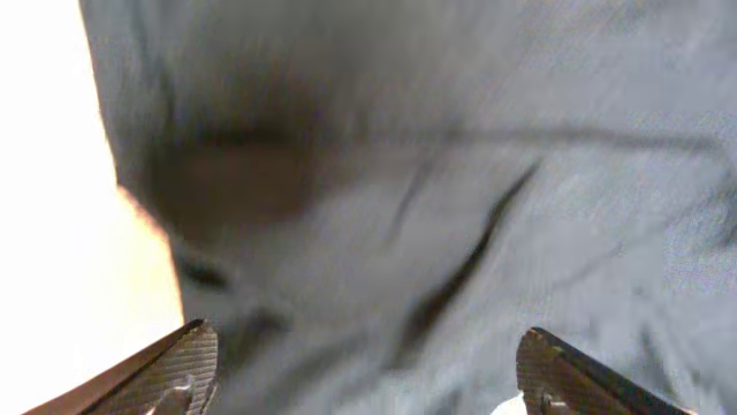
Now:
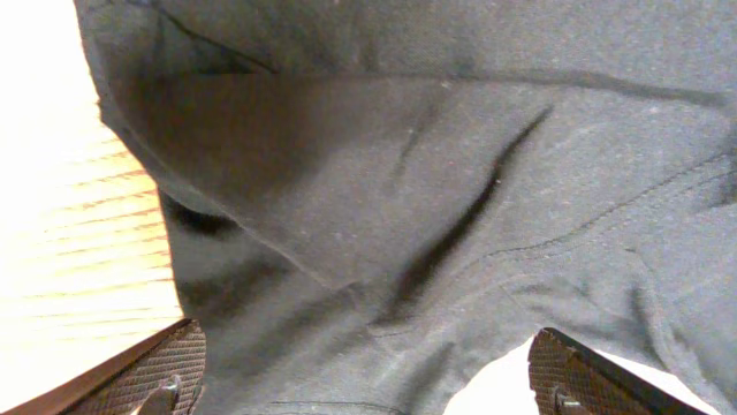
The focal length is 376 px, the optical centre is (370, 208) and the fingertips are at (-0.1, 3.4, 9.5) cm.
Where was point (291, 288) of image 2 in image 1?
[298, 339]
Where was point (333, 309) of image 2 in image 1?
[339, 358]
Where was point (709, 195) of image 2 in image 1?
[710, 236]
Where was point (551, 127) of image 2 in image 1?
[544, 177]
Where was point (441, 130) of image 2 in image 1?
[436, 184]
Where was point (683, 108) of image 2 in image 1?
[674, 155]
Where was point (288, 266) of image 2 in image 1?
[292, 318]
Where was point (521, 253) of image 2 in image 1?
[523, 297]
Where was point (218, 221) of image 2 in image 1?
[226, 280]
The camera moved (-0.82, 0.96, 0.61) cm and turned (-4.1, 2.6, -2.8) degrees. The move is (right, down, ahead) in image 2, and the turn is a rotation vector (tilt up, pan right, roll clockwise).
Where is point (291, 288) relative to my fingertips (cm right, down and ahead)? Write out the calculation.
Match in image 1: (298, 339)
Lens distortion: small
With the camera's turn undone = (298, 339) rotated by (4.1, -2.6, 2.8) degrees = (276, 307)
Disparity in y = 307 - 288 = 19 px
Pixels from centre = 307 - 208 = 99 px
Depth = (focal length * move down - pixels from centre * move ahead) / disparity = (376 * 0.96 - 99 * 0.61) / 19 = (360.96 - 60.39) / 19 = 300.57 / 19 = 15.8 cm
Right of the camera = (x - centre x) * depth / focal length = (291 - 370) * 15.8 / 376 = -3.3 cm
Down from the camera = (y - centre y) * depth / focal length = (288 - 208) * 15.8 / 376 = 3.4 cm
Offset = (right, down, depth) - fingertips = (-3.3, 3.4, 15.8) - (-0.1, 3.4, 9.5) = (-3.2, 0.0, 6.3) cm
Between the fingers? no
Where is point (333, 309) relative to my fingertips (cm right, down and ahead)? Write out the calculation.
Match in image 1: (339, 358)
Lens distortion: small
With the camera's turn undone = (339, 358) rotated by (4.1, -2.6, 2.8) degrees = (316, 326)
Disparity in x = 316 - 333 = -17 px
Pixels from centre = 316 - 370 = -54 px
Depth = (focal length * move right - pixels from centre * move ahead) / disparity = (376 * (-0.82) - (-54) * 0.61) / (-17) = (-308.32 - (-32.94)) / (-17) = -275.38 / (-17) = 16.2 cm
Right of the camera = (x - centre x) * depth / focal length = (333 - 370) * 16.2 / 376 = -1.6 cm
Down from the camera = (y - centre y) * depth / focal length = (309 - 208) * 16.2 / 376 = 4.4 cm
Offset = (right, down, depth) - fingertips = (-1.6, 4.4, 16.2) - (-0.1, 3.4, 9.5) = (-1.5, 1.0, 6.7) cm
Between the fingers? no
